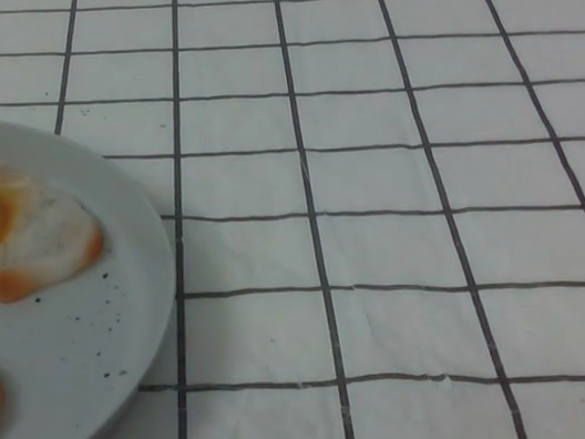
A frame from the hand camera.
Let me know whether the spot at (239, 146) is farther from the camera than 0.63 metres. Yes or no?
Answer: No.
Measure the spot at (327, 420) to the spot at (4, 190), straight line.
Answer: It's about 14.9 centimetres.
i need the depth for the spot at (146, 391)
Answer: About 29.7 centimetres from the camera.
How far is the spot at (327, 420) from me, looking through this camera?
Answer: It's roughly 29.0 centimetres from the lens.
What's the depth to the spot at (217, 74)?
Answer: I'd say 43.6 centimetres.
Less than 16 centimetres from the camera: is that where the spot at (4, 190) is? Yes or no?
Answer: No.
